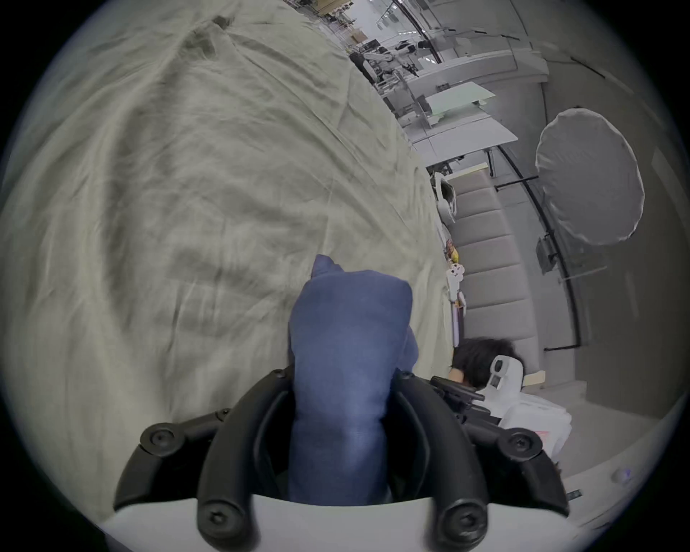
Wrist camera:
- Am I right that the point at (265, 120) is closer to the camera than the point at (237, 246), or not? Yes or no?
- No
- distance camera the point at (340, 251)
- 168 mm
- Looking at this photo, what's the depth of the point at (182, 333)?
- 64 mm
- What's the z-distance of the point at (217, 327) from the camera?
- 77 mm
- Camera distance of the point at (285, 358)?
- 102 mm
- Estimate depth: the point at (292, 286).
- 119 mm
